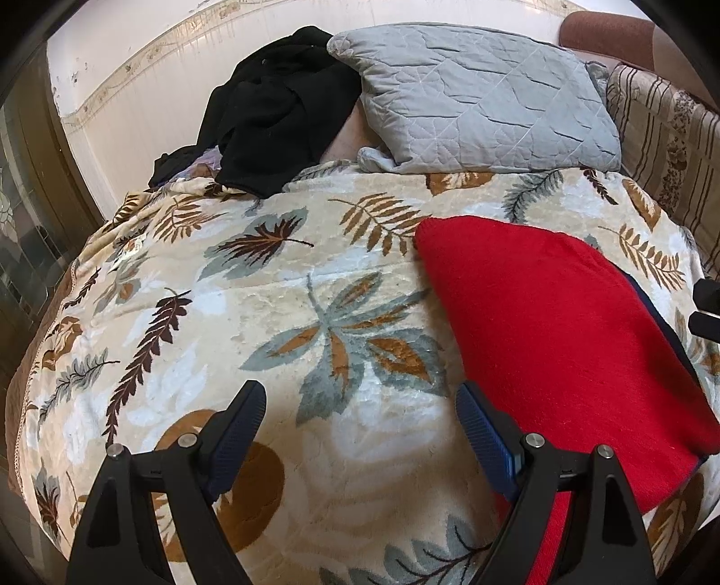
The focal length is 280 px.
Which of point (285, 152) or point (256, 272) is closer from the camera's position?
point (256, 272)

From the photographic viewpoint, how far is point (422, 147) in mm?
340

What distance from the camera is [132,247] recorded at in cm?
39.5

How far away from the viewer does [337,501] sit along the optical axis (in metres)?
0.136

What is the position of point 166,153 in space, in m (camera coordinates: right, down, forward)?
(-0.695, -0.565, 0.698)

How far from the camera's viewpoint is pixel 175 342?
9.16 inches

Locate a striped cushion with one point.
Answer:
(666, 131)

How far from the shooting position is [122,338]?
24.7 cm

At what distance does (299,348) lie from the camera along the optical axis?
21.8 cm

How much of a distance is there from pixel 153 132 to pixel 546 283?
1.154 m

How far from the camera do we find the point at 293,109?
404 mm

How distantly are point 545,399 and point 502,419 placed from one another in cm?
4.1

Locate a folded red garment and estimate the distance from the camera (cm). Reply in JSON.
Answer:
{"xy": [558, 333], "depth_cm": 11.7}

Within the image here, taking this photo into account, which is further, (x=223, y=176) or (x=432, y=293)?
(x=223, y=176)

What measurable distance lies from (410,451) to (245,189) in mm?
463

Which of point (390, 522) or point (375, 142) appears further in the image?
point (375, 142)

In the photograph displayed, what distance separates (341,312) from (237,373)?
102mm

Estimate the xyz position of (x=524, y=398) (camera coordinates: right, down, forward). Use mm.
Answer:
(78, 42, 109)

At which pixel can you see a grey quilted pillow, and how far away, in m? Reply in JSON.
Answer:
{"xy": [486, 95], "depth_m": 0.315}

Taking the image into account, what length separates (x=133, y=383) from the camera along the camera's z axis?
0.203 m

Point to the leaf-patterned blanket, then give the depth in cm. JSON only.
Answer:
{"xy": [279, 315], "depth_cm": 24.4}
